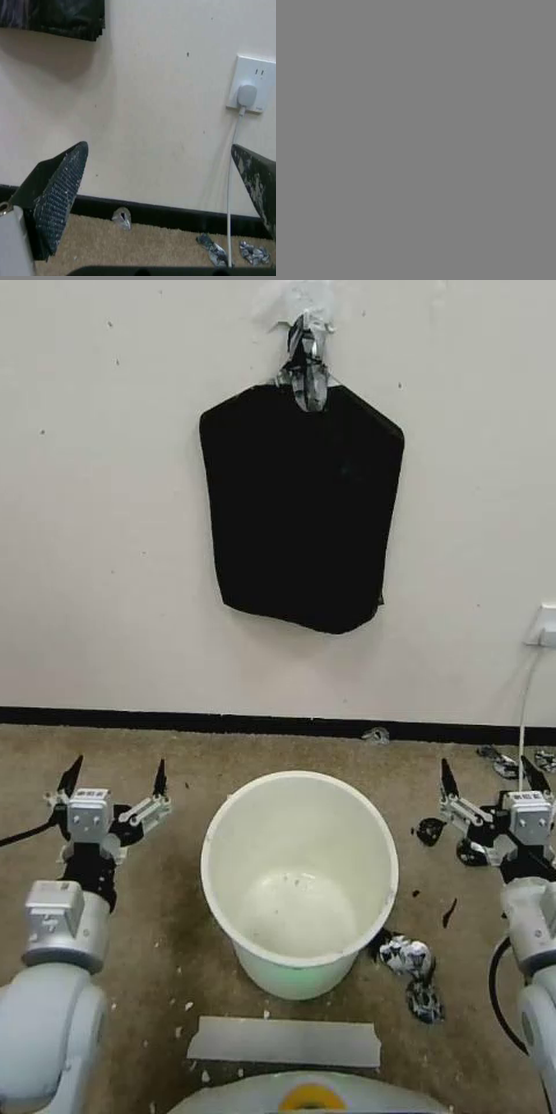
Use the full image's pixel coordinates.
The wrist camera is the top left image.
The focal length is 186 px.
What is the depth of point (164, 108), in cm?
52.7
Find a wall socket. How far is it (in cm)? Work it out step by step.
Location: (265, 85)
Edges: (232, 80), (271, 89)
Size in pixels = √((271 − 232)² + (89 − 80)²) = 40 px
Actual size ≈ 11.2 cm
Depth = focal length × actual size / size in pixels = 186 × 11.2 / 40 = 52.1 cm
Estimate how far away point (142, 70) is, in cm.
49.0
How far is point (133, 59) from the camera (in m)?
0.480
